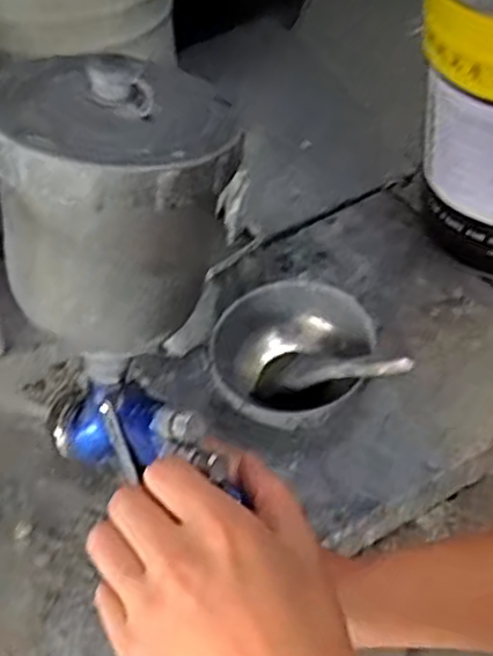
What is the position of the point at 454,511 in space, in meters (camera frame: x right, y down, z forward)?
(0.219, 0.194, 0.776)

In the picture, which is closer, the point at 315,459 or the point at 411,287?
the point at 315,459

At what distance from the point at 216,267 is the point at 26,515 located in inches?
14.01

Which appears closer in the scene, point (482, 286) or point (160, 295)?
point (160, 295)

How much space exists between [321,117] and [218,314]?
0.417 meters

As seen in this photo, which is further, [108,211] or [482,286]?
[482,286]

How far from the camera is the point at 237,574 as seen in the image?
28.6 centimetres

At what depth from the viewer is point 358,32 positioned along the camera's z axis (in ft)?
3.862

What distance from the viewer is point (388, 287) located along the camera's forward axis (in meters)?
0.932

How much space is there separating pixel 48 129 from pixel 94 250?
0.048 meters

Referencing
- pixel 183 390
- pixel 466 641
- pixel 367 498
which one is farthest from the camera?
pixel 183 390

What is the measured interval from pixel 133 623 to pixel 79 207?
6.41 inches

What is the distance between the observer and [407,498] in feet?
2.435

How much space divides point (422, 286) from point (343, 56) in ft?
1.498

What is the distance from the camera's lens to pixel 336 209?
1020mm

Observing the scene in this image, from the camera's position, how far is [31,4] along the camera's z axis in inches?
31.49

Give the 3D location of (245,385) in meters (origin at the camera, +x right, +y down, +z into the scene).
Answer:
(0.000, 0.064, 0.822)

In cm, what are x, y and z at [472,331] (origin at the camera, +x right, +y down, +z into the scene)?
(26.4, 0.4, 86.1)

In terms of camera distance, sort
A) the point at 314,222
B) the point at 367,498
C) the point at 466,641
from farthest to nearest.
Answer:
the point at 314,222, the point at 367,498, the point at 466,641

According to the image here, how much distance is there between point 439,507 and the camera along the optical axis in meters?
0.787

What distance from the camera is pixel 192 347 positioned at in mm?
893

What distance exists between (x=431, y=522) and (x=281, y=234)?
0.428m

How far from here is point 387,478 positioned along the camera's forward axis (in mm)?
752
